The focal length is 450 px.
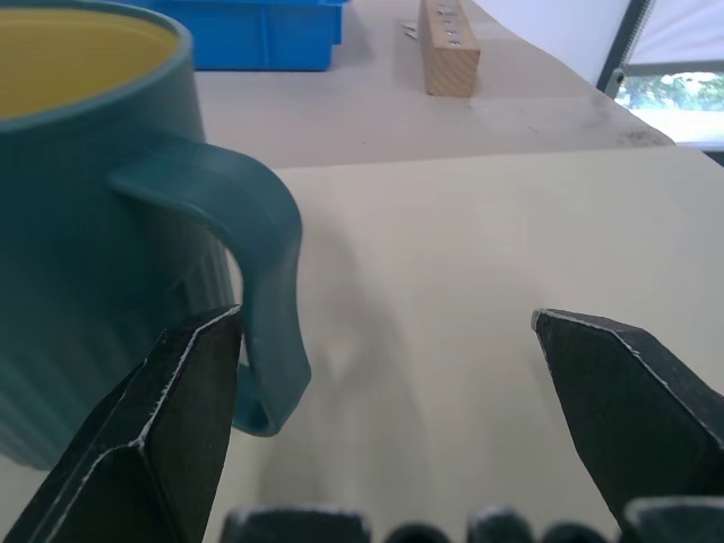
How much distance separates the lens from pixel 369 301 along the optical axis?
15.6cm

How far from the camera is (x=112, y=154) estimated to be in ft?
0.23

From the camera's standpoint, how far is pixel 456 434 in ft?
0.40

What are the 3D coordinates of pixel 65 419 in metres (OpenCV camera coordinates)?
(-0.063, 0.032, 0.096)

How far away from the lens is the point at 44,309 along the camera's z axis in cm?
7.8

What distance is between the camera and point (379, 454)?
0.387ft

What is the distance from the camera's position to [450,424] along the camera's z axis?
12.5 centimetres

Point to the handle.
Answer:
[272, 259]

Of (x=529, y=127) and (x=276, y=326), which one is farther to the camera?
(x=529, y=127)

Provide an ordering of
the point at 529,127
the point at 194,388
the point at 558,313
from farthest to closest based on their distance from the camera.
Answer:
the point at 529,127, the point at 558,313, the point at 194,388

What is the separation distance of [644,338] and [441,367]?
70 mm

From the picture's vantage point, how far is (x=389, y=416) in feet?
0.41

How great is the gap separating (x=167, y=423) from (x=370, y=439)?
0.07m

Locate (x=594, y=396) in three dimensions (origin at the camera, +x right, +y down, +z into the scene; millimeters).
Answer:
(43, 22, 79)

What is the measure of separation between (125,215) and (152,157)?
1.1 cm

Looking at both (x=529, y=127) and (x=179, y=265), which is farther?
(x=529, y=127)

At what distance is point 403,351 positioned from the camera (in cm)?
14.2

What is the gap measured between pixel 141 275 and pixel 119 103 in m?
0.03
